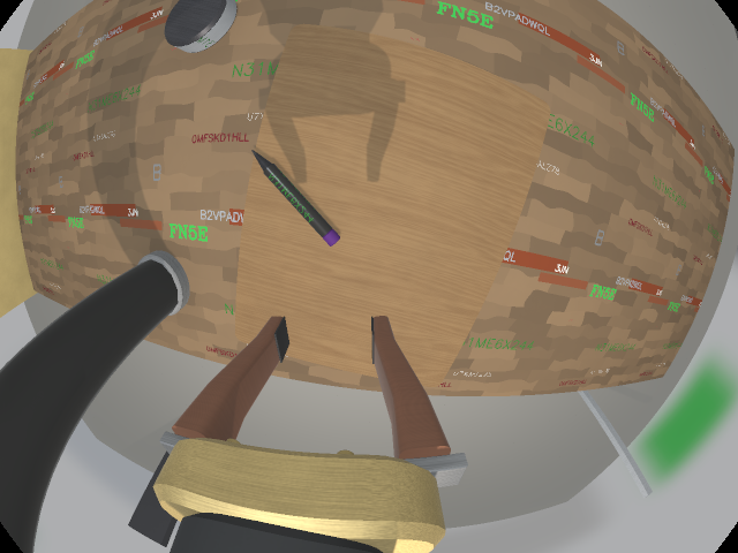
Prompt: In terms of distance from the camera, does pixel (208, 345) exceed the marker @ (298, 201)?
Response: yes

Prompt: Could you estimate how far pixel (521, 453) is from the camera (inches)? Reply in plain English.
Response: The z-distance from the camera to pixel (521, 453) is 77.6 in.

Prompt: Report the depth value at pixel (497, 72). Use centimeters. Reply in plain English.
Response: The estimated depth of pixel (497, 72) from the camera is 21.1 cm.

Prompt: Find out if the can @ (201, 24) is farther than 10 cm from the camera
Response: yes

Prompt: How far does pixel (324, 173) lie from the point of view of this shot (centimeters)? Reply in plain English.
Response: Pixel (324, 173) is at a depth of 25.9 cm.

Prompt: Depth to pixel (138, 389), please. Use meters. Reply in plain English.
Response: Pixel (138, 389) has a depth from the camera of 1.790 m.

